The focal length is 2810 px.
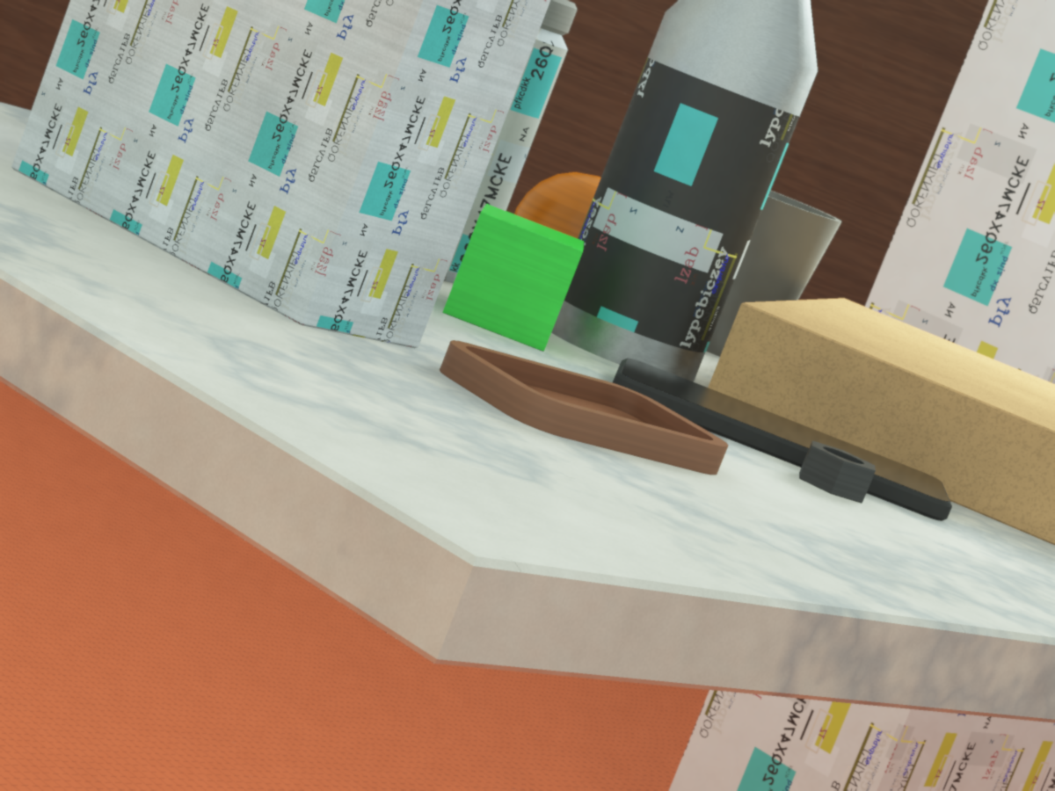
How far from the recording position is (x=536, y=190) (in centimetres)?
131.2

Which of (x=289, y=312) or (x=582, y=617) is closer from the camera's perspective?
(x=582, y=617)

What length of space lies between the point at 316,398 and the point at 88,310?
7.3 cm

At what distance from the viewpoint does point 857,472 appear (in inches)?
41.63

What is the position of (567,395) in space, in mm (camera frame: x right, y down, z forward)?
(15, 0, 1025)

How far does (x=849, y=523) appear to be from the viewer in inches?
39.52

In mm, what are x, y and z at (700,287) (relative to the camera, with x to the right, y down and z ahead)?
(73, -46, 1192)

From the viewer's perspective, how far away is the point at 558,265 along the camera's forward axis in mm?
1134

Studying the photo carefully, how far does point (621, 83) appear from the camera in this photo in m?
4.127

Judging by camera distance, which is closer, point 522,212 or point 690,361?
point 690,361

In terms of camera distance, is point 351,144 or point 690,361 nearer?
point 351,144

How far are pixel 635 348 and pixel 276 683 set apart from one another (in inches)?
72.66

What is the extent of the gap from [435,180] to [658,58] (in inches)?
9.00

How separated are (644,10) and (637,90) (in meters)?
2.947

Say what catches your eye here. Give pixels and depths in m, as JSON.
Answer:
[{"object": "tray", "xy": [579, 421], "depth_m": 0.950}, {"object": "block", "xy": [513, 277], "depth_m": 1.136}]

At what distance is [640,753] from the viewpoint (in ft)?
10.701

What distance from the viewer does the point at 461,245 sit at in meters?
1.234

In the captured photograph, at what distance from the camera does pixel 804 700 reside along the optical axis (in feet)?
8.619
